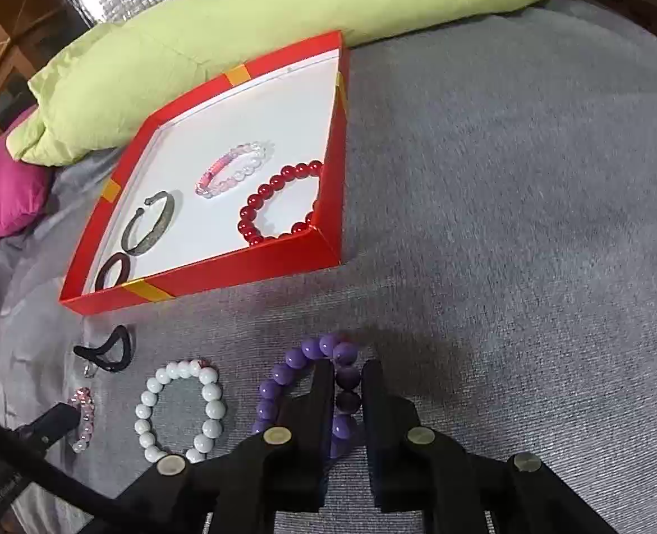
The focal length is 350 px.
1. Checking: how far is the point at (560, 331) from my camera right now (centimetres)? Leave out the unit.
11.4
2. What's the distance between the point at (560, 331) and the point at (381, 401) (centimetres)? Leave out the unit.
8.3
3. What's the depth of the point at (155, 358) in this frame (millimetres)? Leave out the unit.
191
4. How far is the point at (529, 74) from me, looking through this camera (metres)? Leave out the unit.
0.202
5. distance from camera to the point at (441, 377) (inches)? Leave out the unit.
4.9
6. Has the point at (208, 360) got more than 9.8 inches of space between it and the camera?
nope
